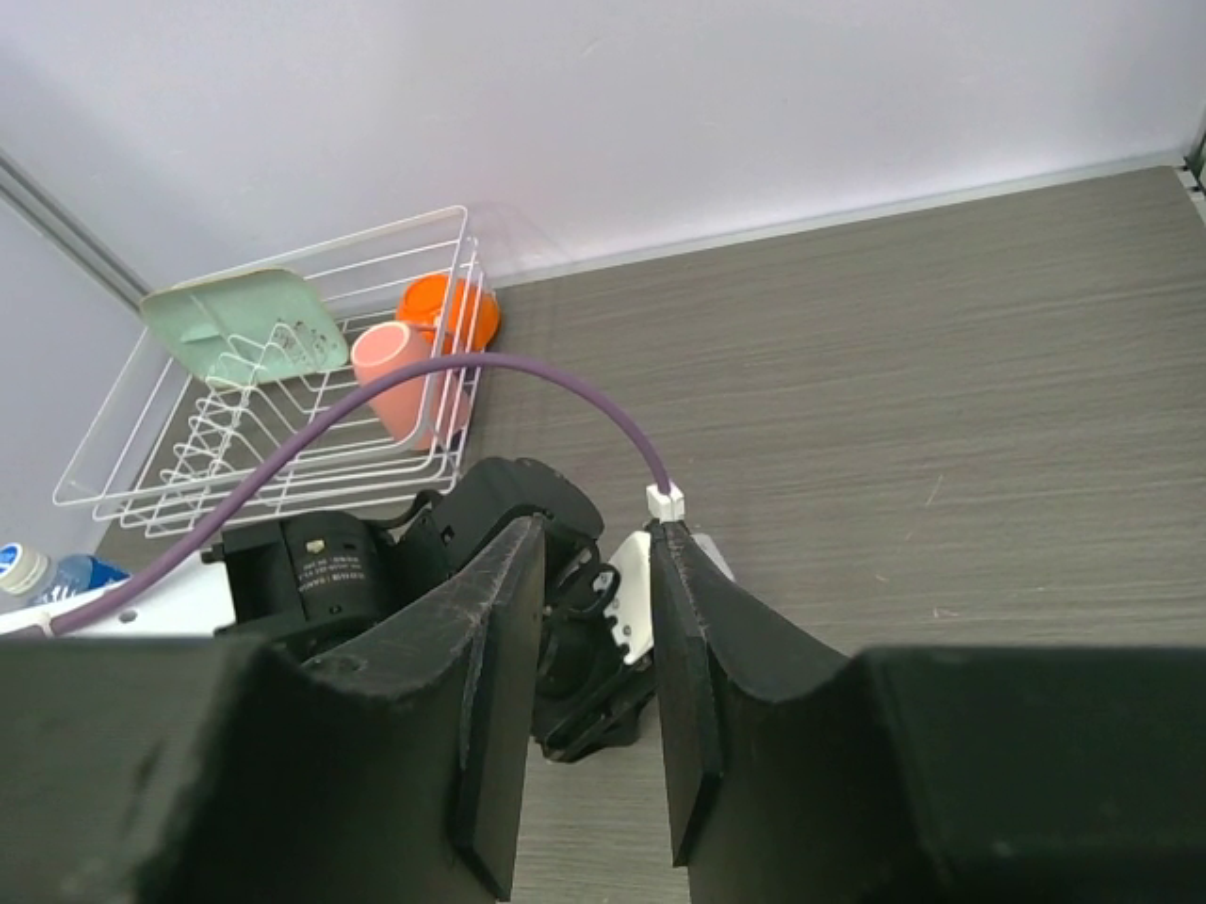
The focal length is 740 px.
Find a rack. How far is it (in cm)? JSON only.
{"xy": [164, 451], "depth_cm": 86.0}
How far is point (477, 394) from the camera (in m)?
0.75
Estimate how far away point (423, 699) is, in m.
0.06
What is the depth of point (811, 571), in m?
0.54
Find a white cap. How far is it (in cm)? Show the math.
Pixel: (23, 565)
Edges: (24, 547), (24, 594)
Apparent span = 594 - 547 = 47 px
Real span ≈ 3.3 cm
Depth = focal length * real span / apparent span = 740 * 3.3 / 47 = 52.0 cm
